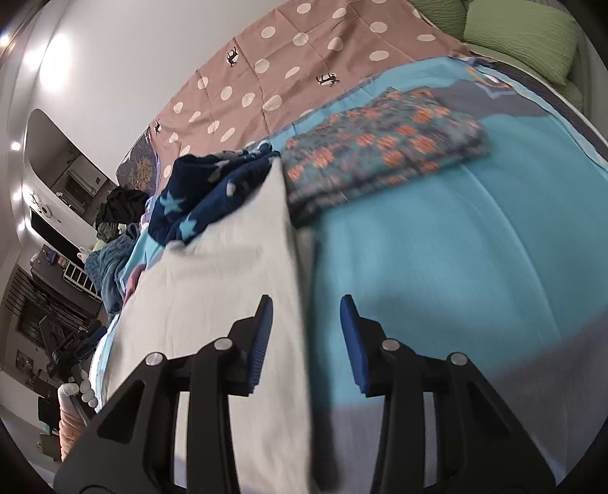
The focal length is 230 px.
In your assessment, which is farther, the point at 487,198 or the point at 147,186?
the point at 147,186

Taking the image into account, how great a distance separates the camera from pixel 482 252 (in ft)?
0.392

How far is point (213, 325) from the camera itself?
7.99 inches

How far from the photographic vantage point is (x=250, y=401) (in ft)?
0.434

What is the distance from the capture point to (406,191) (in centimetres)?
17.8

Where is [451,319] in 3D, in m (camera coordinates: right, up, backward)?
(0.084, -0.045, -0.109)

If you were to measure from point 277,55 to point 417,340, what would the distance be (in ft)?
3.450

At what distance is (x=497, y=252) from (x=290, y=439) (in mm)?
172

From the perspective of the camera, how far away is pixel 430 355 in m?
0.104

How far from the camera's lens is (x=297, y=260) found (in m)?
0.181

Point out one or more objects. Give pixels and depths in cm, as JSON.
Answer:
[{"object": "folded floral cloth", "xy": [384, 148], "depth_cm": 18.6}, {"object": "navy fleece", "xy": [213, 189], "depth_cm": 34.6}]

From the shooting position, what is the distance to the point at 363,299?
0.146m

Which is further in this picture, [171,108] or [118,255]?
[171,108]

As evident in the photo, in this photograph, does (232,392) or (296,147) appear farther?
(296,147)

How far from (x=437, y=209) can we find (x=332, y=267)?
0.303 ft

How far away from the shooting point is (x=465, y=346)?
96 millimetres

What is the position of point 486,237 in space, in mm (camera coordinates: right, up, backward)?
(123, 2, -123)

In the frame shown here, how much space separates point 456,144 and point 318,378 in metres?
0.211
